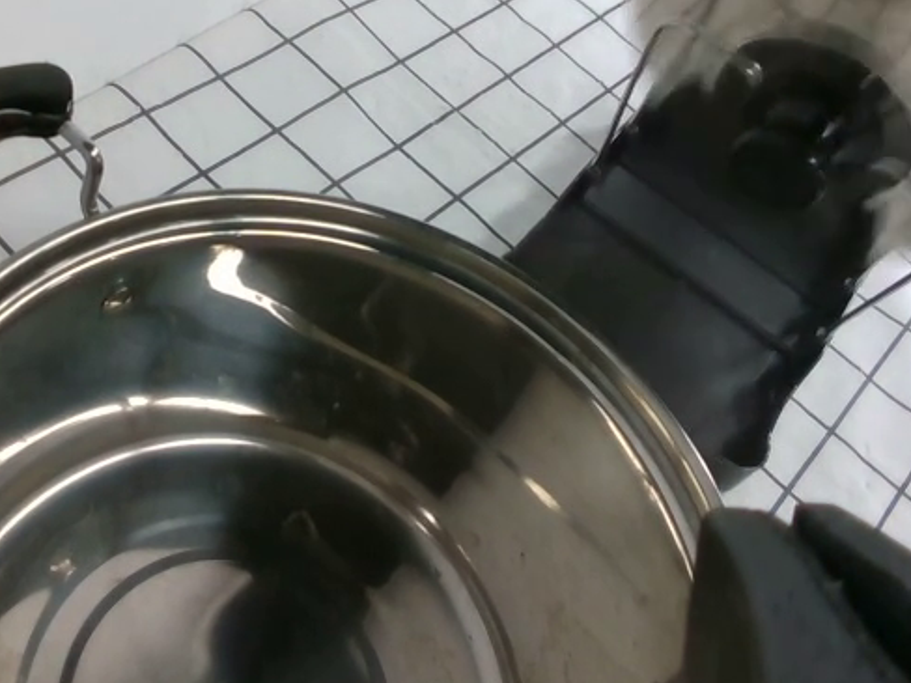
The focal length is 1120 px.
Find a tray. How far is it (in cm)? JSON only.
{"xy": [684, 282], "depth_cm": 53.0}
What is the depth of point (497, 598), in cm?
37.2
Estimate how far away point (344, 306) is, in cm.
35.6
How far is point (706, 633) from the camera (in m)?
0.107
